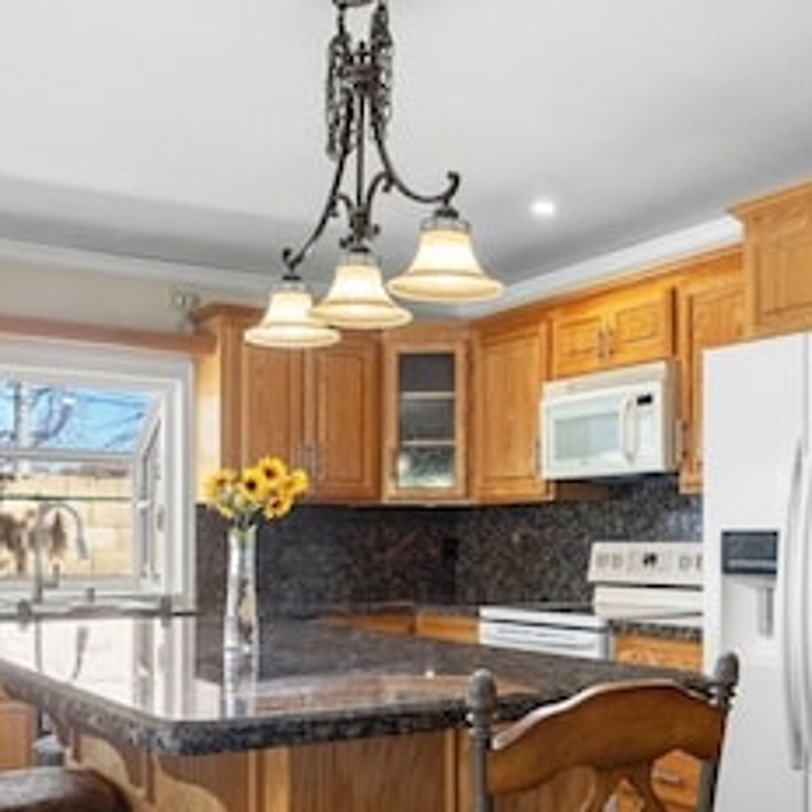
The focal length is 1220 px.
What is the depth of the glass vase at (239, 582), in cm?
263.7
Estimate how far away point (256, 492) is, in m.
2.637
